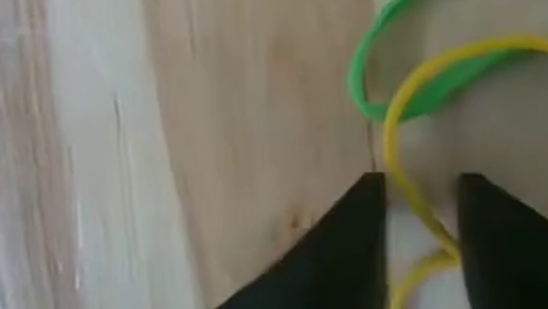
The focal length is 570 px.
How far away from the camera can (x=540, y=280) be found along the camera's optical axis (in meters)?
0.063

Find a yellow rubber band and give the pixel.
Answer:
(510,158)

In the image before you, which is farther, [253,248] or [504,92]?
[253,248]

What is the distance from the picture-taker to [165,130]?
112mm

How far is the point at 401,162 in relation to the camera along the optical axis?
10.3 cm

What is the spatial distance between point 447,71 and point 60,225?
8.3 cm

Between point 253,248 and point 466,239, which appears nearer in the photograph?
point 466,239

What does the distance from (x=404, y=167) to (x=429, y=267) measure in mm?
21

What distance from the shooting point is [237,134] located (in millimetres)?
109

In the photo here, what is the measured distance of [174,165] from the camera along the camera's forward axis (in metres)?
0.114

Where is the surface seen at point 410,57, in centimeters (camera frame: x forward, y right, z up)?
(9.6, 2.4, 1.7)

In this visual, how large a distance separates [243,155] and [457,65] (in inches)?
1.70

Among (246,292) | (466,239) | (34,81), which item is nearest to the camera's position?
(246,292)

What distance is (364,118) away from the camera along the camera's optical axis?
0.102 m

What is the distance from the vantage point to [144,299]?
4.98 inches

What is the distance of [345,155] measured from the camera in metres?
0.105

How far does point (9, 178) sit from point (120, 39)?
3.9 cm

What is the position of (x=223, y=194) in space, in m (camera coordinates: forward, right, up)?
(0.114, -0.009, -0.007)
